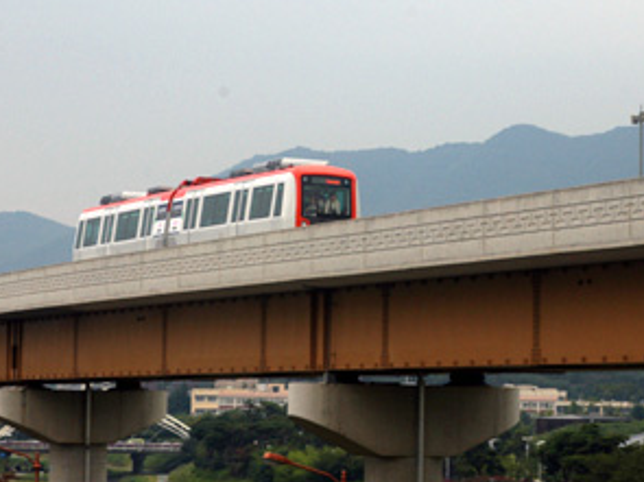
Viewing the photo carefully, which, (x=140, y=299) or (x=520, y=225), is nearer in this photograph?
(x=520, y=225)

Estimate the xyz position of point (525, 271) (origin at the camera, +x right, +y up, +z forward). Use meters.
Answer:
(4.63, -0.70, 39.12)

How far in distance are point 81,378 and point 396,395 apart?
51.6 feet

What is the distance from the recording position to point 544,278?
38.6 meters

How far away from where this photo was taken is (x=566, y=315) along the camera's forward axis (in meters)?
37.9

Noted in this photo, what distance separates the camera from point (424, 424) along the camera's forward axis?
47.6 m

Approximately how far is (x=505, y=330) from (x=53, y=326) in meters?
26.4

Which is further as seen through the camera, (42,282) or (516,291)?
(42,282)

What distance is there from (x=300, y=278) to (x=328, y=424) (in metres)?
4.76

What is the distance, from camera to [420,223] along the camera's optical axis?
3970cm

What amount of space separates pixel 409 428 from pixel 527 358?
362 inches

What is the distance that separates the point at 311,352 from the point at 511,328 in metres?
8.72

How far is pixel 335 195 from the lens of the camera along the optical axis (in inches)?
2337

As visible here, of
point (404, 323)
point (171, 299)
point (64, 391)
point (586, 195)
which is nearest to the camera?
point (586, 195)

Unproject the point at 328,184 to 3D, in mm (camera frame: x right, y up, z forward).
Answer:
(226, 1962, 59188)

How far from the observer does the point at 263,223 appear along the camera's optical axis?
6059cm

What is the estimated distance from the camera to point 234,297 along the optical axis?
50.4 meters

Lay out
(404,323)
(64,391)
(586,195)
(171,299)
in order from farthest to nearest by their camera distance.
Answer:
1. (64,391)
2. (171,299)
3. (404,323)
4. (586,195)

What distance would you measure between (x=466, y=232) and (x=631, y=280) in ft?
13.5

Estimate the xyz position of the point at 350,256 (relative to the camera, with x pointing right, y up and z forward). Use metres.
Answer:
(0.70, -0.37, 42.16)

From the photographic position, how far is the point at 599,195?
34.3 metres

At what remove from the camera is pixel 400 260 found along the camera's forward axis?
133ft

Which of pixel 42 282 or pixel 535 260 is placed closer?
pixel 535 260
